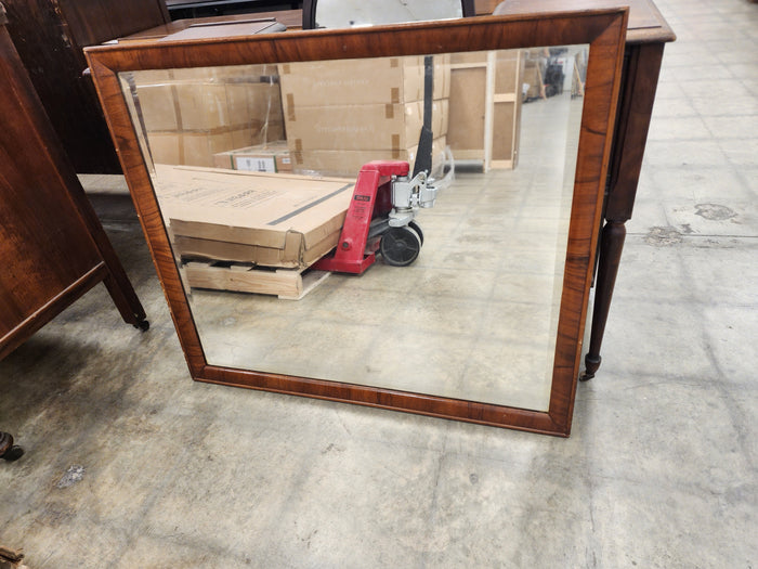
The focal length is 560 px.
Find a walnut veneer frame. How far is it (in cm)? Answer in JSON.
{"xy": [376, 47], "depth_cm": 89.5}
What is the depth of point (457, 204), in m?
1.191
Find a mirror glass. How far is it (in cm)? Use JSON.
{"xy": [304, 192], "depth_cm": 123.4}
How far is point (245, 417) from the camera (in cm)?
123.5
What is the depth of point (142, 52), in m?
0.978
